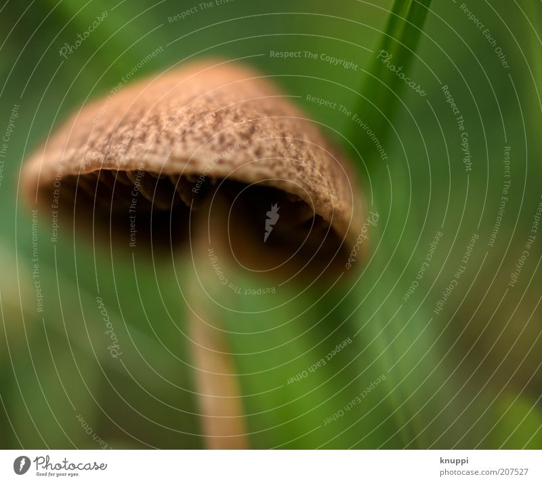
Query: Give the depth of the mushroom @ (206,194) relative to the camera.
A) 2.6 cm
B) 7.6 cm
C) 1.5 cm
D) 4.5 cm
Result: D
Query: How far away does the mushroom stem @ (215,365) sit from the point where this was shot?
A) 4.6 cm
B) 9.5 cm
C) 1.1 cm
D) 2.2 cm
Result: A
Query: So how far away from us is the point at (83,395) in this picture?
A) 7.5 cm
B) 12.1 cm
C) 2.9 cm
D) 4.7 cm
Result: D
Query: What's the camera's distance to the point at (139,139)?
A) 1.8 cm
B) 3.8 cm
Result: B
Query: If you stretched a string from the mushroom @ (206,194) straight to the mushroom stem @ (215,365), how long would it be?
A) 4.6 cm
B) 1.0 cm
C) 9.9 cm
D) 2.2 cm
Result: B
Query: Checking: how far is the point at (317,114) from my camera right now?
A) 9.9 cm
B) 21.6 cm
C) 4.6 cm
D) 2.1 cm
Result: C
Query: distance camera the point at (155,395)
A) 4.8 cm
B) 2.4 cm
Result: A
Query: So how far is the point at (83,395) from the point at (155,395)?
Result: 0.4 cm
